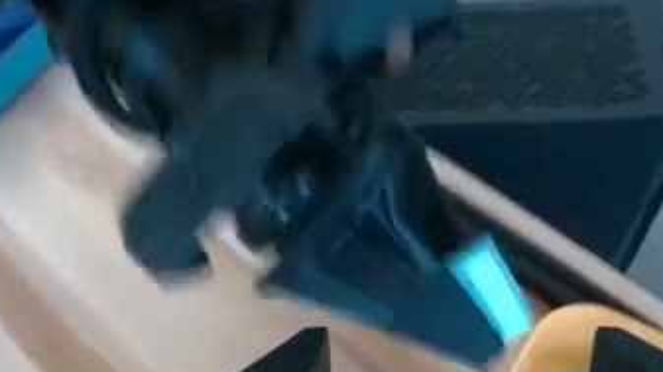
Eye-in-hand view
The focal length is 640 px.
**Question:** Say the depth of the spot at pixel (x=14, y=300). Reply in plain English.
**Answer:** Around 419 millimeters.

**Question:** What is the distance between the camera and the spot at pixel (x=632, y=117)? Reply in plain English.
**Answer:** Approximately 794 millimeters.

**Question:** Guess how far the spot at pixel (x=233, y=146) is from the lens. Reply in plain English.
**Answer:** Close to 153 millimeters.

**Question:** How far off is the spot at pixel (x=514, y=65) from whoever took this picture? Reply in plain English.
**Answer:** 868 millimeters or so.

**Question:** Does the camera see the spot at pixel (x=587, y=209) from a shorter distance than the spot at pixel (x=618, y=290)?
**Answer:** no

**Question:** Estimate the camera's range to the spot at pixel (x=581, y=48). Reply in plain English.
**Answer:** Close to 875 millimeters.

